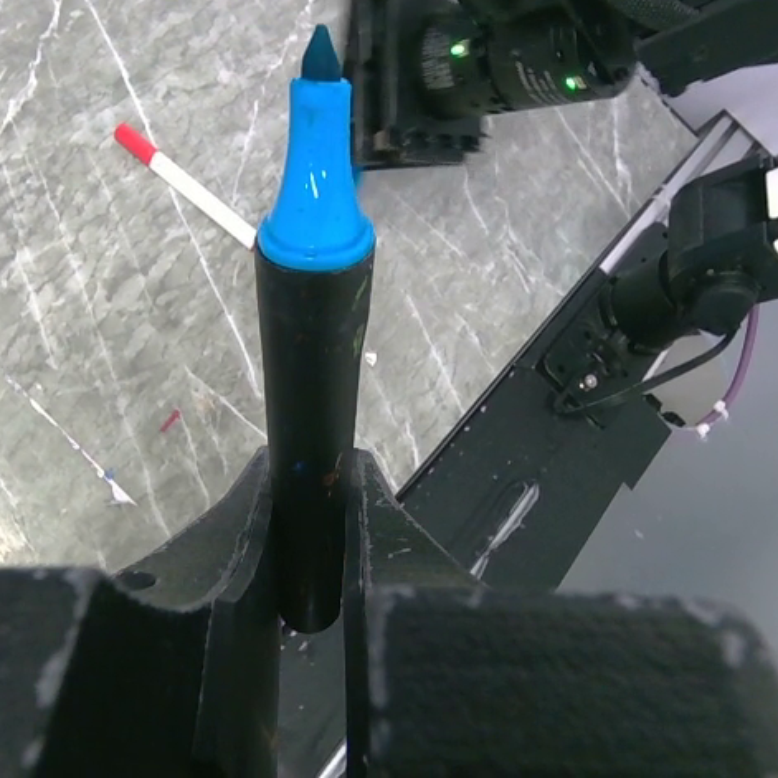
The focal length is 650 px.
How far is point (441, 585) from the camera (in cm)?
7.5
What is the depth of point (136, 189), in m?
0.42
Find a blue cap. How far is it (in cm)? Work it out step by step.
Position in the image: (314, 232)
Opposite edges: (316, 81), (316, 270)
Size in pixels = 270 − 81 = 189 px
True size ≈ 2.3 cm
Depth = focal length × true size ÷ size in pixels = 650 × 2.3 ÷ 189 = 7.9 cm
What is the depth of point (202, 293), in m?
0.41
